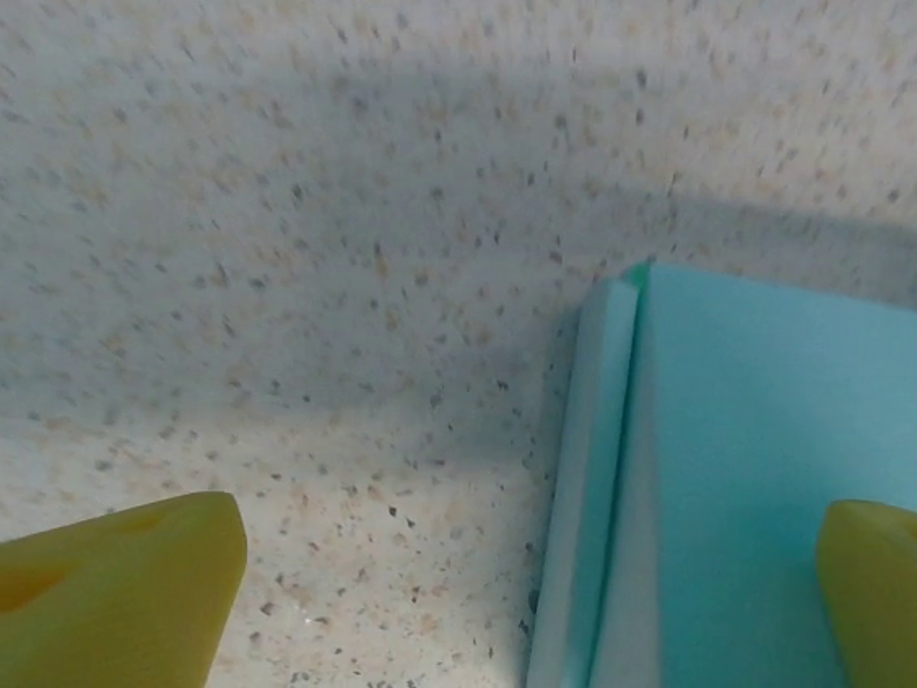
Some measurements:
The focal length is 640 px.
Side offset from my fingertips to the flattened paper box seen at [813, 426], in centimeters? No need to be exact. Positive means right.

5

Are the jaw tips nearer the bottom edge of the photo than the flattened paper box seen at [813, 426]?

yes

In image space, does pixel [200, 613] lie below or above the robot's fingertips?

below

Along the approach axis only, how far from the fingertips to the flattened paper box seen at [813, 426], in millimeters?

25

